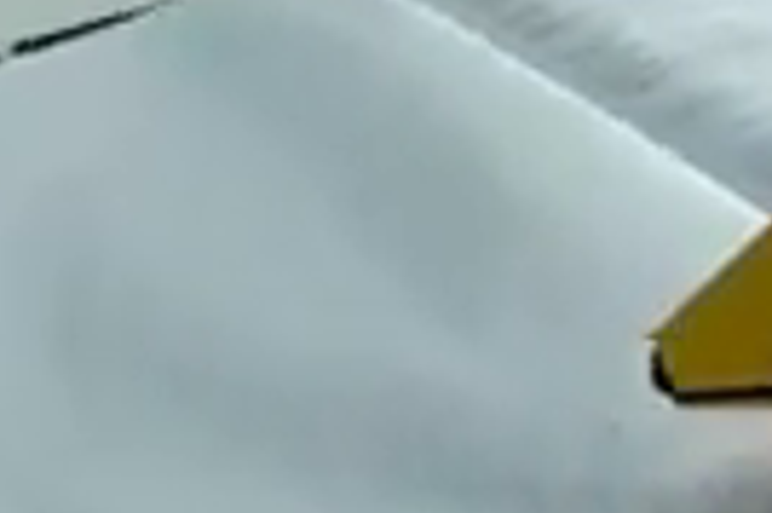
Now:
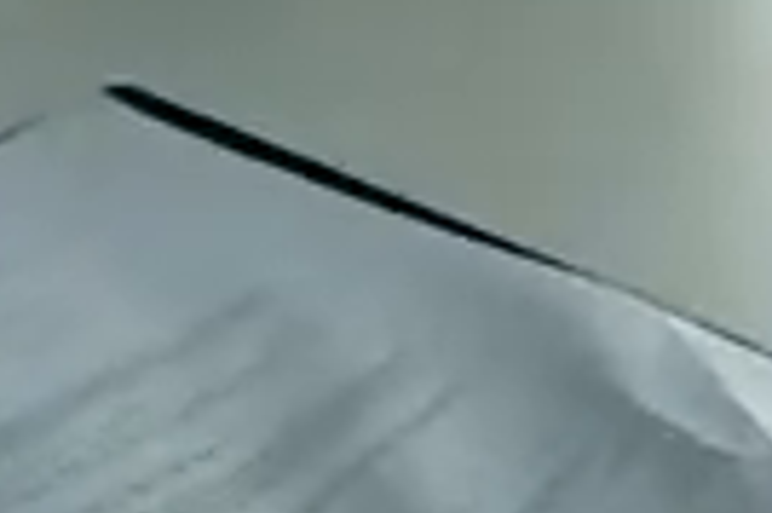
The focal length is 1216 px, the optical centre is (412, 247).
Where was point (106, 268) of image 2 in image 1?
out of view
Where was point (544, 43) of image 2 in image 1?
out of view
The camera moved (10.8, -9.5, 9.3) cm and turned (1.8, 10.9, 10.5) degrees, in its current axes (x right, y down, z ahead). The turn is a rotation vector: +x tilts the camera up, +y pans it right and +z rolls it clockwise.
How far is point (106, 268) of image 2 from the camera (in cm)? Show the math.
Match in image 1: out of view, so can't triangulate
Depth by eye ≈ 30.4 cm
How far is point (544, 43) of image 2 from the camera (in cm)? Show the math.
Match in image 1: out of view, so can't triangulate
Depth by eye ≈ 42.7 cm
